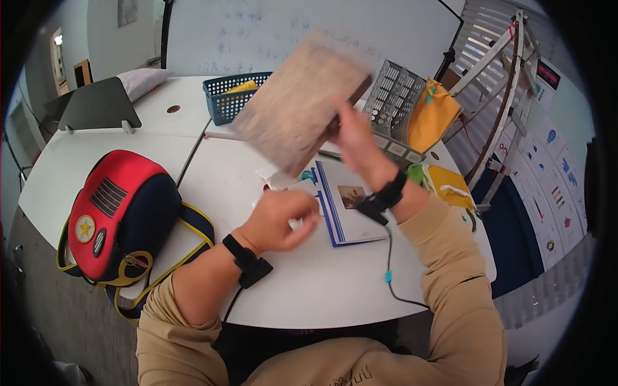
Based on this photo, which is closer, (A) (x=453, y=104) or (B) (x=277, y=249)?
(B) (x=277, y=249)

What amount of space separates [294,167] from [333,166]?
0.775 ft

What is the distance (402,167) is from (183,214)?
0.70 m

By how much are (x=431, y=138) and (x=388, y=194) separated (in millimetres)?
423

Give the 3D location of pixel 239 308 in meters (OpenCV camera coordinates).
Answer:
(-0.113, 0.229, 0.311)

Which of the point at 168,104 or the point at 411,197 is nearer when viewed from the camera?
the point at 411,197

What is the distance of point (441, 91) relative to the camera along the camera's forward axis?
0.49 m

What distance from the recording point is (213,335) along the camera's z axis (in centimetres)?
25.0

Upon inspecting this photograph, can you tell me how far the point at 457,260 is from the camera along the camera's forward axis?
23.1 cm

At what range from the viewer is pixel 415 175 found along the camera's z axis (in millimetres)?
547

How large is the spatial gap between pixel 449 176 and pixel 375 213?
41.7 cm

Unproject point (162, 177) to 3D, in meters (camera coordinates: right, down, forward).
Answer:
(-0.279, -0.022, 0.334)

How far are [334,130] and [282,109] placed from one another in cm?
10.6

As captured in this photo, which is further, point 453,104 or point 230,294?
point 453,104

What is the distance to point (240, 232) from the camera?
33.2 cm

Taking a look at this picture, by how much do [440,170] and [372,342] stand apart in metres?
0.56

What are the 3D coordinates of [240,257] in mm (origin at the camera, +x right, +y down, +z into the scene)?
(-98, 116, 305)

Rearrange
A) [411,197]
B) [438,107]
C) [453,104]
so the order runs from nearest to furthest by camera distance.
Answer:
[411,197] < [453,104] < [438,107]

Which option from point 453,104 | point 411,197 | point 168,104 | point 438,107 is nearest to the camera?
point 411,197

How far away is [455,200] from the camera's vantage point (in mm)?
468

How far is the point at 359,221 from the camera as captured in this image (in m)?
0.47

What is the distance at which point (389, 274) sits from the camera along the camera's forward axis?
0.36 metres

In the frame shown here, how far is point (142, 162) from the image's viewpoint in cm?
35.2
